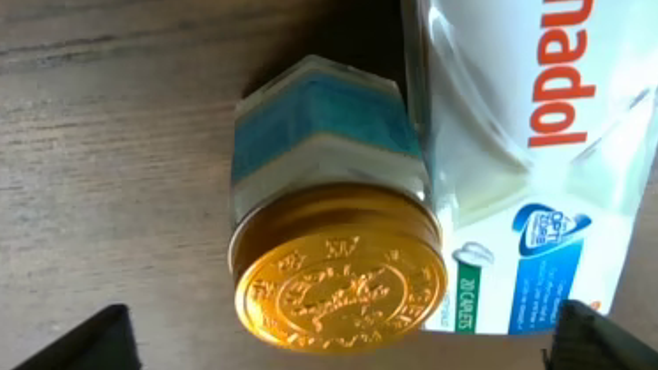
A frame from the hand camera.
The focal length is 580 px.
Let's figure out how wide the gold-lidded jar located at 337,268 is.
about 0.035 m
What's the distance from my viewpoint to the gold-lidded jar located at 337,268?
about 0.097 m
